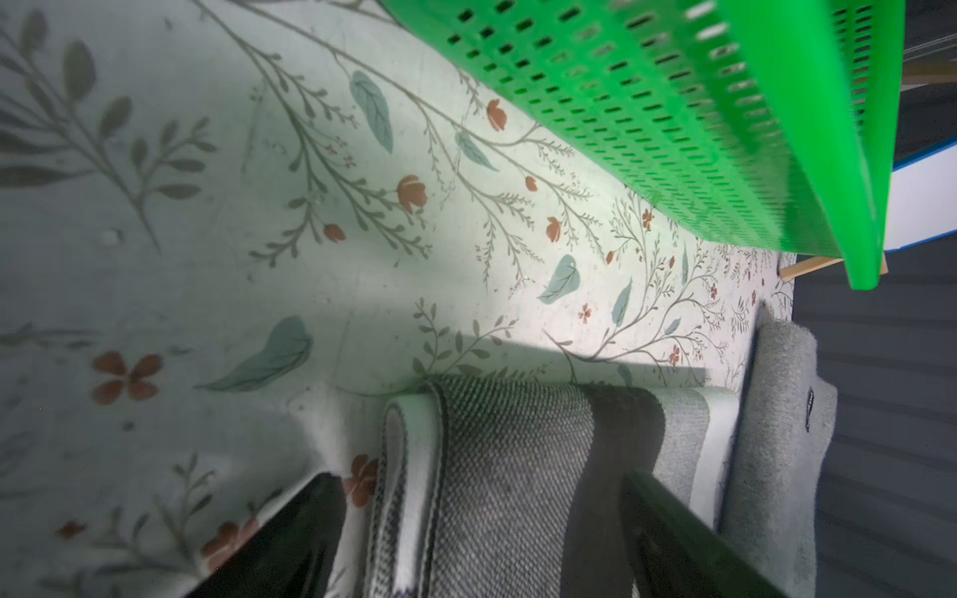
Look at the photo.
the grey cloth at 785,428 separation from fingertips = 406 mm
TCP lateral offset to the green basket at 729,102 = right by 70 mm
hand-cam up/down offset from the gripper's centerline to the green basket = up by 91 mm
jaw tips to the green basket forward along the gripper's pointing direction = 45 mm
